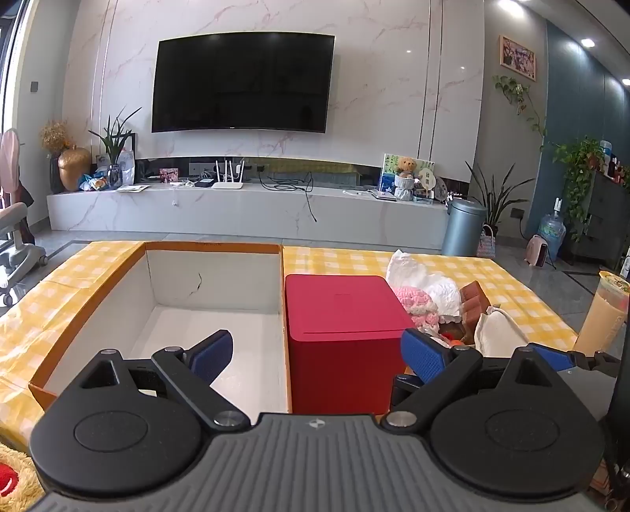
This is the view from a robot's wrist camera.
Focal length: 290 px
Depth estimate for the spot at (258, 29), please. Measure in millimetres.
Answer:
The spot at (258, 29) sits 1385 mm from the camera.
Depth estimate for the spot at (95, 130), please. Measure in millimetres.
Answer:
The spot at (95, 130) sits 1531 mm from the camera.
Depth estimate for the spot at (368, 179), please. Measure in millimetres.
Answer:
The spot at (368, 179) sits 1867 mm from the camera.
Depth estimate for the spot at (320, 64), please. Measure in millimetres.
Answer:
The spot at (320, 64) sits 1438 mm from the camera.
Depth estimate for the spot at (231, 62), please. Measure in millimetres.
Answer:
The spot at (231, 62) sits 1397 mm from the camera.
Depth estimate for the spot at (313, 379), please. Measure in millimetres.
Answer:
The spot at (313, 379) sits 243 mm from the camera.
